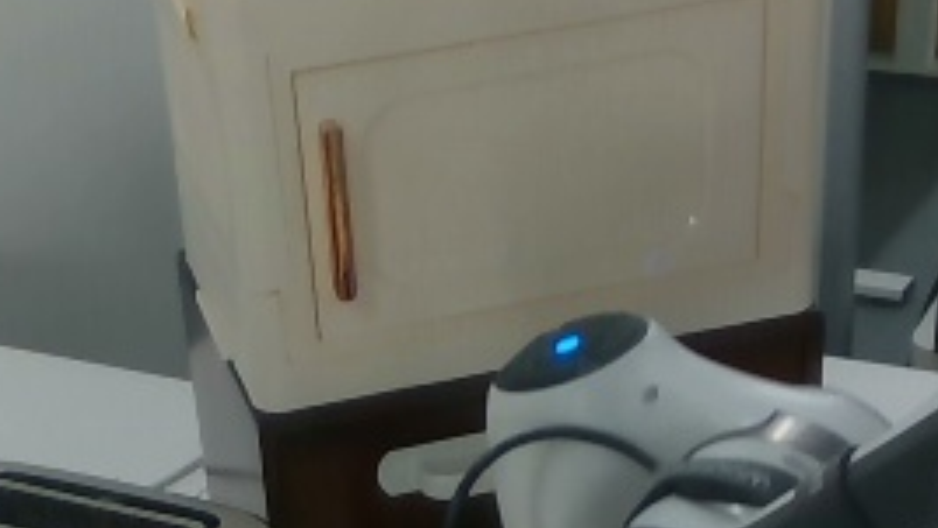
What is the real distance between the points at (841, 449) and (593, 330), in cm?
11.6
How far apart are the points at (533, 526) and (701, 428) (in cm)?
8.4
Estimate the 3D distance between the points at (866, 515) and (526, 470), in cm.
19.0
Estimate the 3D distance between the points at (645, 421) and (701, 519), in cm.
7.8
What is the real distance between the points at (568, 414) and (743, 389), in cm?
7.1
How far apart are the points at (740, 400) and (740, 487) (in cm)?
5.6
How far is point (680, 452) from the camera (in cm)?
86.8
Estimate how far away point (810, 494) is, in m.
0.742
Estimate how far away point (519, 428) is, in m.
0.876
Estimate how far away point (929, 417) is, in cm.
71.1
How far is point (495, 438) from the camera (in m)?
0.893
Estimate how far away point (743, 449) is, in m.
0.837
